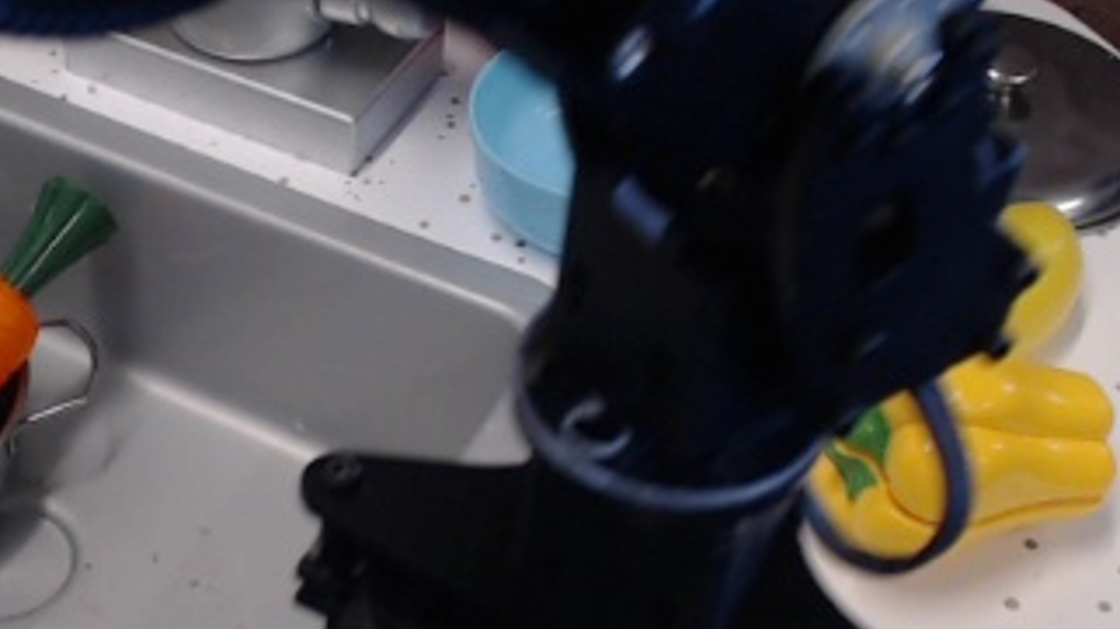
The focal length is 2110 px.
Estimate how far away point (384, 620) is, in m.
0.31
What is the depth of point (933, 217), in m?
0.23
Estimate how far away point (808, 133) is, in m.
0.21
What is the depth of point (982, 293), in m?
0.24
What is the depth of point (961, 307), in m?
0.24
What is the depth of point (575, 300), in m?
0.26
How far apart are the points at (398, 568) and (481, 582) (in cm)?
1.9
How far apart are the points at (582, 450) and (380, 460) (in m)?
0.06
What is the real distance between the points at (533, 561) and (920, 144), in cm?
8.9
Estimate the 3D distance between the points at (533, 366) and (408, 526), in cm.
4.8
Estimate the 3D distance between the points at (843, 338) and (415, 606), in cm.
9.8
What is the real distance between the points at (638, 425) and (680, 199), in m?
0.03
